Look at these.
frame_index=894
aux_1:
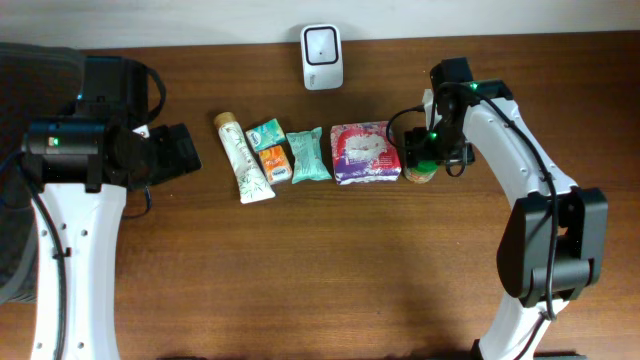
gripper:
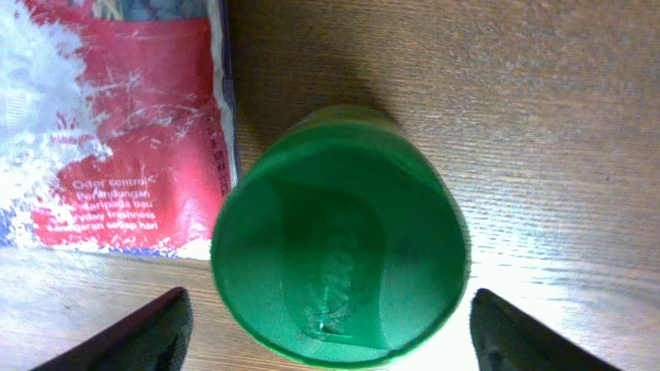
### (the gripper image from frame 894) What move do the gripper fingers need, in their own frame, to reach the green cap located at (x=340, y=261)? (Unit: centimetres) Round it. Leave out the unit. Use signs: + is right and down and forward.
[0, -2, -1]

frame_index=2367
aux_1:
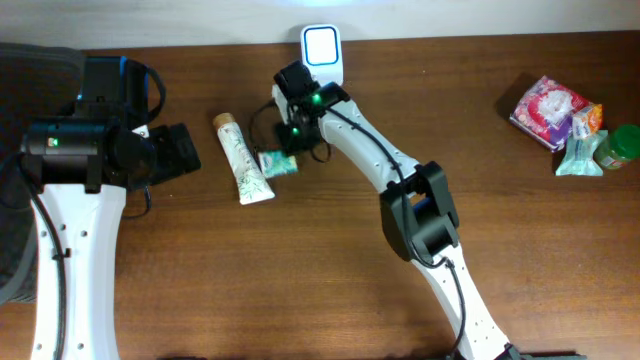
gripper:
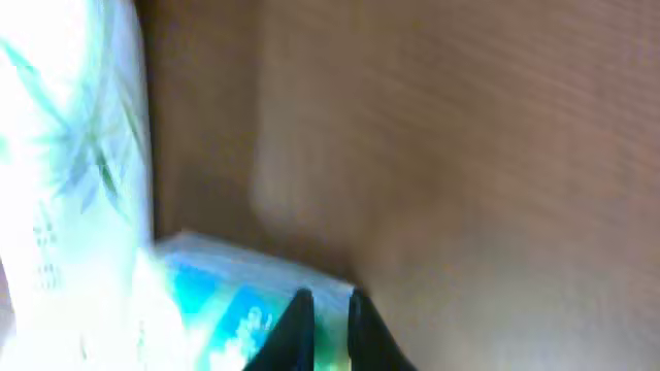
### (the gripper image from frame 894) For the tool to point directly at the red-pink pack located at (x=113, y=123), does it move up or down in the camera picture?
up

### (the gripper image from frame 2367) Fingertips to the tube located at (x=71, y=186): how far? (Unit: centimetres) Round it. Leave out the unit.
8

